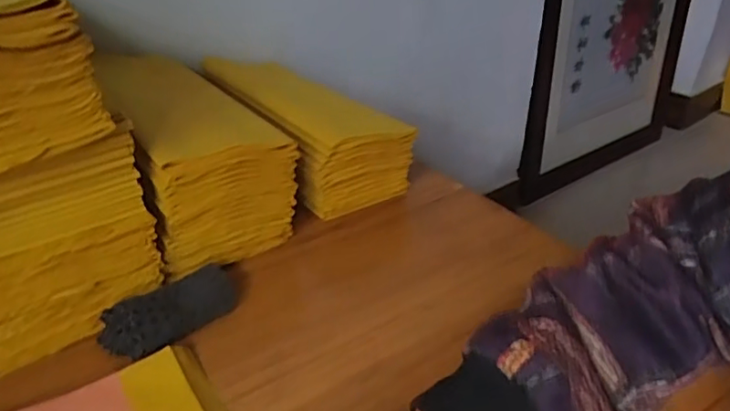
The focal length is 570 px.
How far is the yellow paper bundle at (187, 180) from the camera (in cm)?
63.8
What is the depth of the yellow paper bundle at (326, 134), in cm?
74.6
